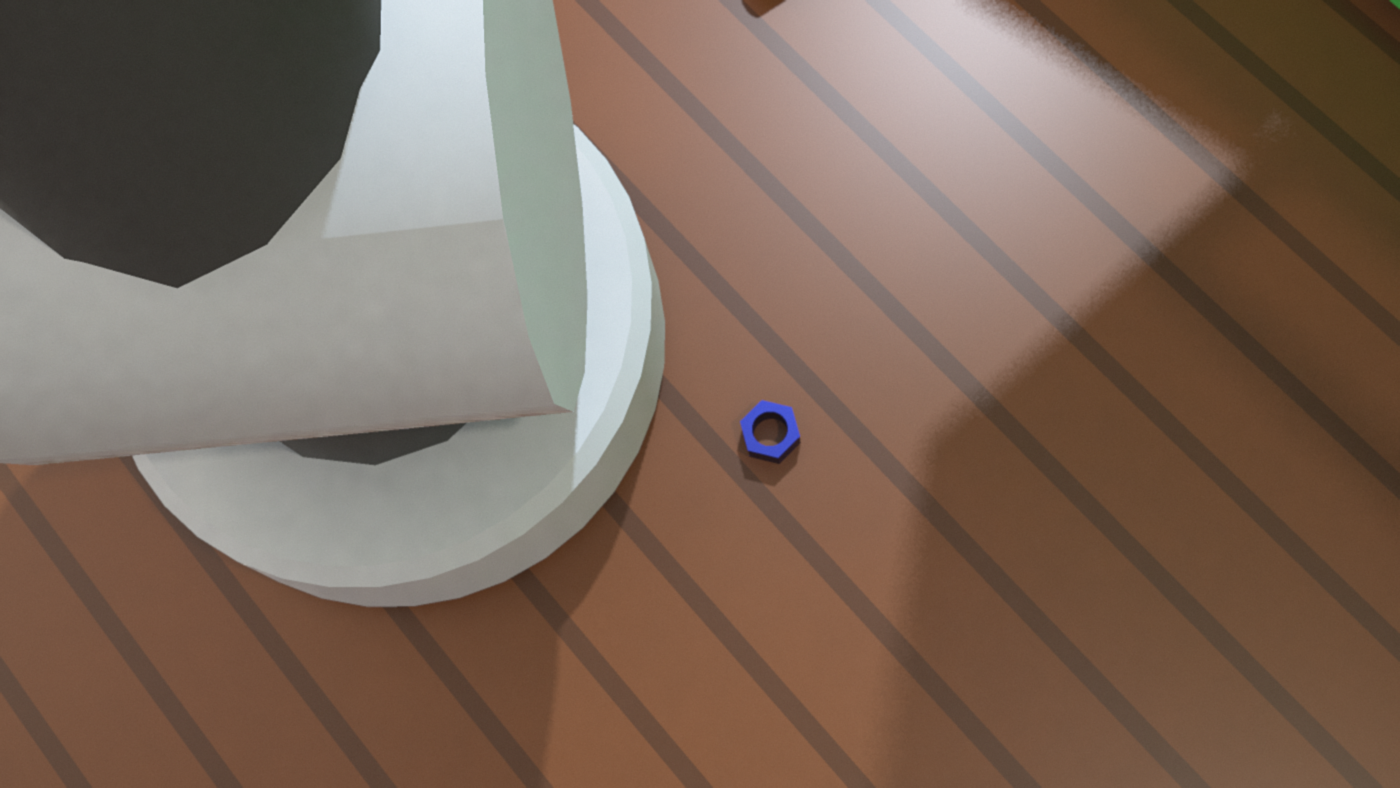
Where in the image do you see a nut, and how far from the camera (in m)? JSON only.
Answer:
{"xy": [761, 415], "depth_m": 0.373}

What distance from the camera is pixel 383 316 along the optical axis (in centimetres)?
25.3

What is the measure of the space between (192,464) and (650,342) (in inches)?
4.23

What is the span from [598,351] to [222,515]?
0.09 meters

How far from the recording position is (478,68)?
240 millimetres

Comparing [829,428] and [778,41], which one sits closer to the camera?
[829,428]

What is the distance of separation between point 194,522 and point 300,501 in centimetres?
2.5

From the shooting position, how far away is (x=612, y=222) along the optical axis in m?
0.36

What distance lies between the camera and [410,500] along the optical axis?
0.34m

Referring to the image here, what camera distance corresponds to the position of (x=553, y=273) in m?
0.29

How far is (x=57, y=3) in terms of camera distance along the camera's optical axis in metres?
0.19

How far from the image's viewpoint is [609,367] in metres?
0.35

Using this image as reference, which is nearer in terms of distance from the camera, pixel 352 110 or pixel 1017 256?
pixel 352 110

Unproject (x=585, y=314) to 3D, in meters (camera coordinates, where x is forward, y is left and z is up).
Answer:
(0.326, 0.024, 0.017)

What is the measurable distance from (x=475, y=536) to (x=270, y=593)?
0.225ft

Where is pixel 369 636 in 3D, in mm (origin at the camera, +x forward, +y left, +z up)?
(372, 79, -58)

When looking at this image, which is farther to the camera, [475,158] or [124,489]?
[124,489]

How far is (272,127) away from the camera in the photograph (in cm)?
22.7
